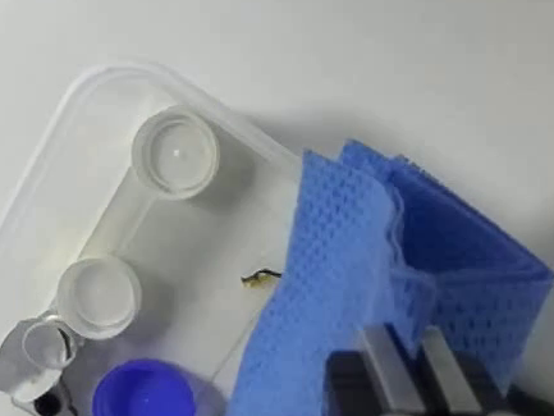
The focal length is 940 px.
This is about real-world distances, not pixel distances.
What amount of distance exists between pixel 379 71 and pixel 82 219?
12.1 centimetres

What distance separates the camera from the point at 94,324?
35.0 centimetres

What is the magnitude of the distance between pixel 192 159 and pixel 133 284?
52 millimetres

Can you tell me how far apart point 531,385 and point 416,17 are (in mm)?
134

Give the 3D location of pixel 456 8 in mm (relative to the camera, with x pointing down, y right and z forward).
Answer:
(-65, 58, 314)

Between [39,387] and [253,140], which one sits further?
[39,387]

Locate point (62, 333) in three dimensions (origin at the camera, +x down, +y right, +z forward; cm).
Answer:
(4.8, -8.3, 35.5)

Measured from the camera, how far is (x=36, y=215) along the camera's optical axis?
1.148 ft

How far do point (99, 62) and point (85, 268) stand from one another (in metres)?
0.075

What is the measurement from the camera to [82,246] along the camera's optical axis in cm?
34.9

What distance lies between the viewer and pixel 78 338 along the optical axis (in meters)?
0.356

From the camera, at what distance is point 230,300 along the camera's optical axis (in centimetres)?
34.3

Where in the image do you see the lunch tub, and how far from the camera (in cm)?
(209, 259), 34.1 cm

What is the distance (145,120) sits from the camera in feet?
1.108

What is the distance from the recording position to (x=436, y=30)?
31.6 centimetres

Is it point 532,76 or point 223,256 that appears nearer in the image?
point 532,76

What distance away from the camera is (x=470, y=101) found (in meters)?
0.318

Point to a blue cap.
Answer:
(145, 411)
